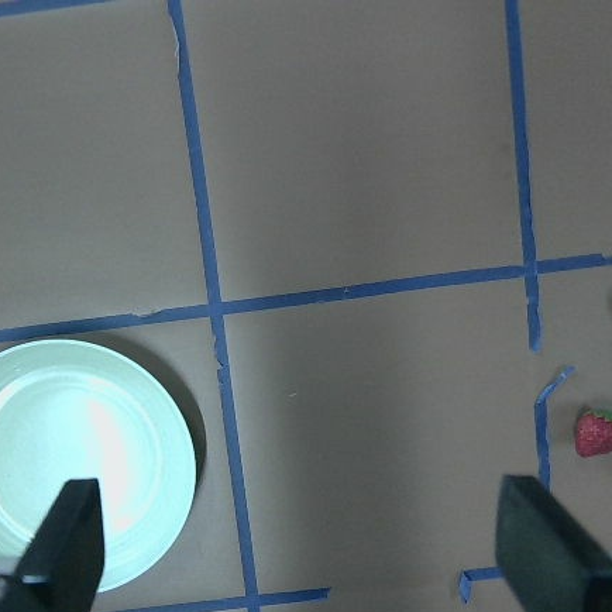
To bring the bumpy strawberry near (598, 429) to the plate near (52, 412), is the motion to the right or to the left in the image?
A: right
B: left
B
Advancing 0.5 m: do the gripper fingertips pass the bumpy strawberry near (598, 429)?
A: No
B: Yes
B
